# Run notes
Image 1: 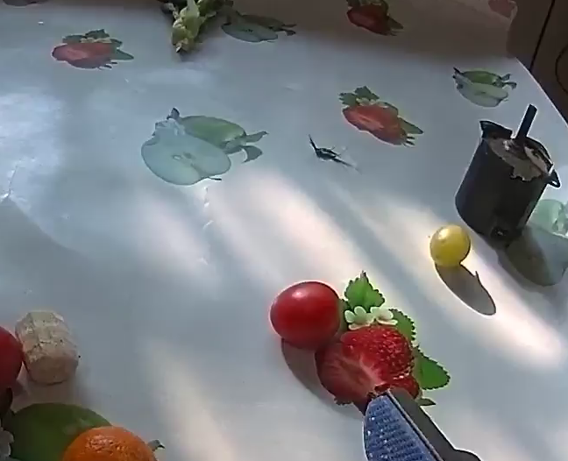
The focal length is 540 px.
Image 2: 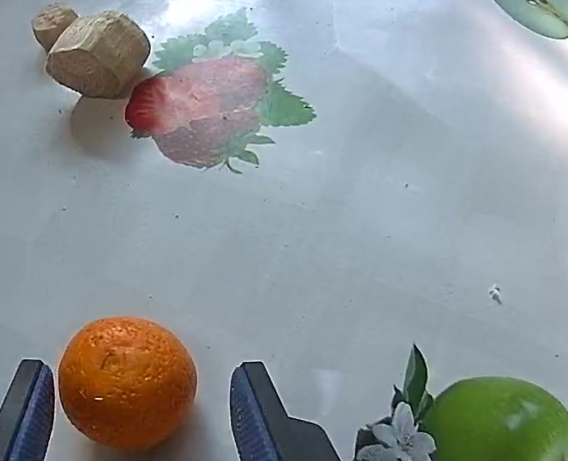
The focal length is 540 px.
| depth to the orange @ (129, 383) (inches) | 5 |
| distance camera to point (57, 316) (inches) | 6 |
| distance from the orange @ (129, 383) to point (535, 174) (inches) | 6 |
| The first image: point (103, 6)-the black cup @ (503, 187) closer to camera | black cup @ (503, 187) |
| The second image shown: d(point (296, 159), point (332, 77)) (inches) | 2 |
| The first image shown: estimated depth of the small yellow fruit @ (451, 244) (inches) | 13 |
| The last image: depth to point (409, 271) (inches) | 6 |
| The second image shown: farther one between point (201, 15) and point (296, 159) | point (201, 15) |
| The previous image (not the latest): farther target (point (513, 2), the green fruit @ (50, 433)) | point (513, 2) |
